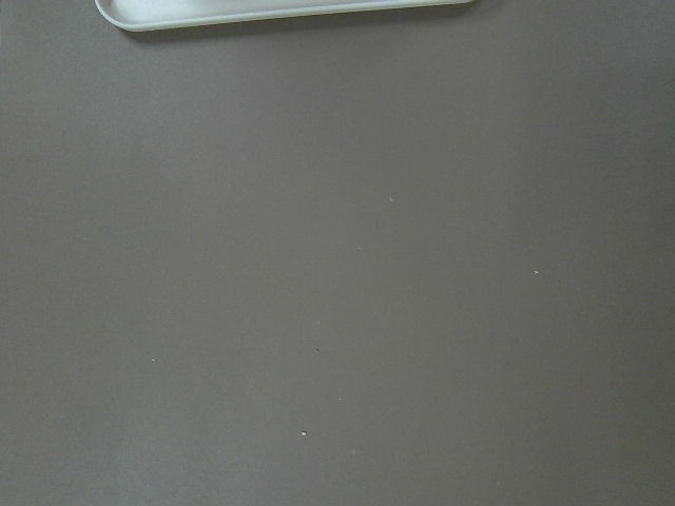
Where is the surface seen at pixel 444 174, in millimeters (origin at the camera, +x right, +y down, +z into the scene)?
(76, -58, 349)

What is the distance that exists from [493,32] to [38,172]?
0.35 meters

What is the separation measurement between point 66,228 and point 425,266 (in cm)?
27.1

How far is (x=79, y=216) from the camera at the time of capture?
37.3cm

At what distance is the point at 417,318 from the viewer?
1.142 feet

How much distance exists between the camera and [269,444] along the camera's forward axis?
1.166 feet

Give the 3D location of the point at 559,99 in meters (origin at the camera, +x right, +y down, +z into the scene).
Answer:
(0.155, -0.109, 0.343)

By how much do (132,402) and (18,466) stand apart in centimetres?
10.5

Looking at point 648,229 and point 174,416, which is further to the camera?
point 174,416

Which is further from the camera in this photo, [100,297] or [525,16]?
[100,297]

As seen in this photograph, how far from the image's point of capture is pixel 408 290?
0.35 metres

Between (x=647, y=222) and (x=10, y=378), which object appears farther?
(x=10, y=378)

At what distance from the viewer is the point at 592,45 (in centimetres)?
34.2

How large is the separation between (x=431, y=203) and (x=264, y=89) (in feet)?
0.49

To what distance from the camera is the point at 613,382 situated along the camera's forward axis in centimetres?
33.5

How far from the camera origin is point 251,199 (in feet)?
1.19

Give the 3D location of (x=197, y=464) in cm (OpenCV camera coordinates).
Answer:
(-10.3, 15.3, 36.0)

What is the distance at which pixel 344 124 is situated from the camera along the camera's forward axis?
356 mm

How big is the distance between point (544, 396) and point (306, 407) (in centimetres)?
16.7

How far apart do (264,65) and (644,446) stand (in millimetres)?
379

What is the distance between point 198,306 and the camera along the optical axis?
0.36 m
